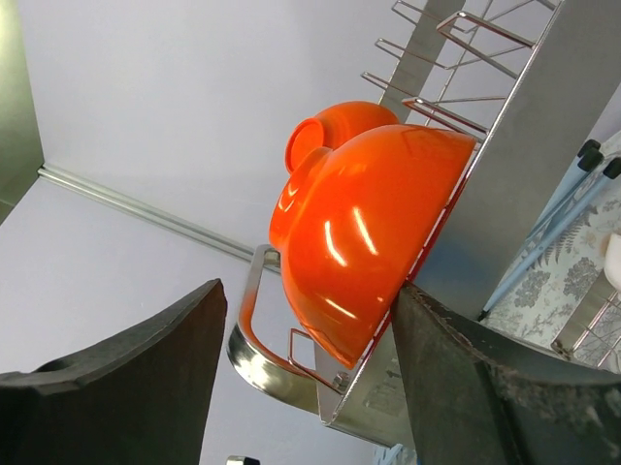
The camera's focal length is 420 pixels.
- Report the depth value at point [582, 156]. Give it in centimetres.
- 53.7 centimetres
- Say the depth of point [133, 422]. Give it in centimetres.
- 7.2 centimetres
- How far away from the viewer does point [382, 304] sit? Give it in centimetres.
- 14.2 centimetres
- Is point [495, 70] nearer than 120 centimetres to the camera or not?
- Yes
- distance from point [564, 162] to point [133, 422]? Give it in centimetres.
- 14.7 centimetres
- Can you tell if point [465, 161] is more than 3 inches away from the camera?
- Yes
